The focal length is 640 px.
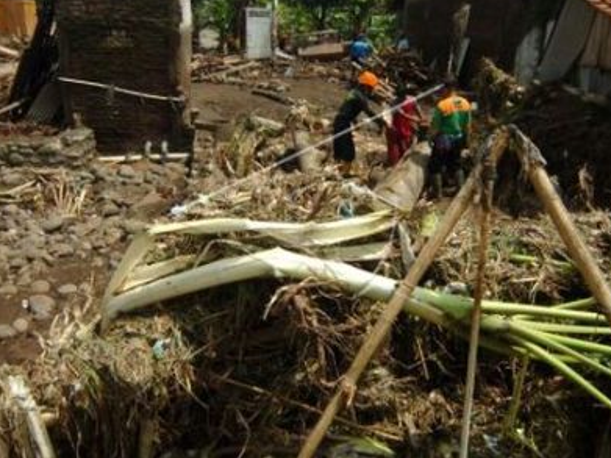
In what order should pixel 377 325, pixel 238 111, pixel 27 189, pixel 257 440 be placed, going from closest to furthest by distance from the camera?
pixel 377 325
pixel 257 440
pixel 27 189
pixel 238 111

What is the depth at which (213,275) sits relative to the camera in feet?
10.2

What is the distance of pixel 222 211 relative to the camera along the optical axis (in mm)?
3678

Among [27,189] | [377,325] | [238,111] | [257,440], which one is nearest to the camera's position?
[377,325]

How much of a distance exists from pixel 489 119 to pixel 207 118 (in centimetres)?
537

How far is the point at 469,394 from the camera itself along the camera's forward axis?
2.82 meters

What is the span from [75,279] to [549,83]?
9.55 m

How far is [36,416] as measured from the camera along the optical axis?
295 cm

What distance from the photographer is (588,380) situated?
3092mm

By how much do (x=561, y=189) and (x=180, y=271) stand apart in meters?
7.57

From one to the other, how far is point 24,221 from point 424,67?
1698cm

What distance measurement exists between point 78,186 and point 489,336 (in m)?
7.46

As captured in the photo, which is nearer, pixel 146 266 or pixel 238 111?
pixel 146 266

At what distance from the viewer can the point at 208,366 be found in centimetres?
326

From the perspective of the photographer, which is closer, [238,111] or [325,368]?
[325,368]

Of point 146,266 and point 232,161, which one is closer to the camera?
point 146,266

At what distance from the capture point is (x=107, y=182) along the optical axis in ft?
31.0

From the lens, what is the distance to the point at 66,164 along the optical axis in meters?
9.42

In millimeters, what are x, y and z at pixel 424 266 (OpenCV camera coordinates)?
(507, 159, 2718)

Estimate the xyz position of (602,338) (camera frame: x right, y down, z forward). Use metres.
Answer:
(1.46, 0.54, 3.13)

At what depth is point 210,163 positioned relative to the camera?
988 centimetres

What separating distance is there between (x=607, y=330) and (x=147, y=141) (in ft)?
29.9

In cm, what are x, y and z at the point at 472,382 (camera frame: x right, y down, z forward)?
(74, 67, 282)
